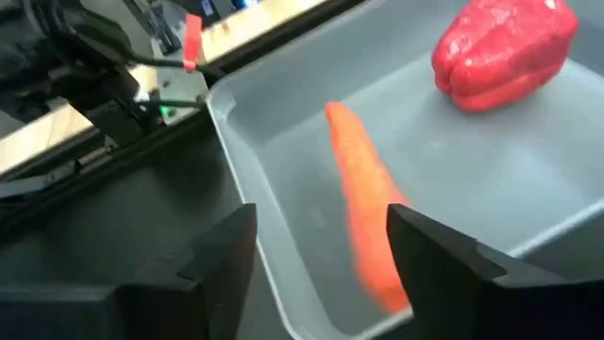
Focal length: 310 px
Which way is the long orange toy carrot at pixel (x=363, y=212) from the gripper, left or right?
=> Looks like right.
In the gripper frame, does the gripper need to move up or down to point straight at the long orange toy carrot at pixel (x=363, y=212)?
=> It's down in the gripper's frame.
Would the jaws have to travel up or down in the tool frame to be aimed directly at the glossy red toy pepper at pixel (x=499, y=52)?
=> It's up in the gripper's frame.
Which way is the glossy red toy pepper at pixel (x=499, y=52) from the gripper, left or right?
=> Looks like right.
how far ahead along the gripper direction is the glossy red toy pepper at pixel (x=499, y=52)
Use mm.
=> Approximately 105 millimetres.
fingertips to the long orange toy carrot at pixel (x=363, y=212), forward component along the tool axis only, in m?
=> About 0.064 metres along the axis.
